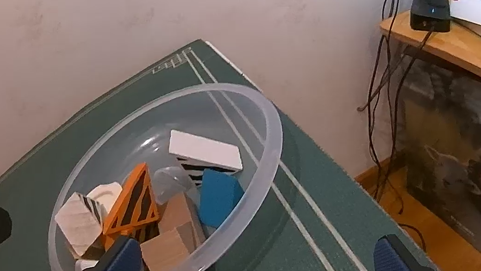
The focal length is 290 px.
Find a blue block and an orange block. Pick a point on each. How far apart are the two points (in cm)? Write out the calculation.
Blue block: pixel (223, 192), depth ≈ 18.1 cm
Orange block: pixel (135, 209), depth ≈ 17.6 cm
Difference in the image plane ≈ 6.1 cm
Depth difference = 18.1 − 17.6 = 0.5 cm
Total distance = √(difference in the image plane² + depth difference²) = √(6.1² + 0.5²) = 6.1 cm
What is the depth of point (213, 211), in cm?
18.3
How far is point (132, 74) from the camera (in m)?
0.532
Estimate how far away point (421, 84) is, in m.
0.581
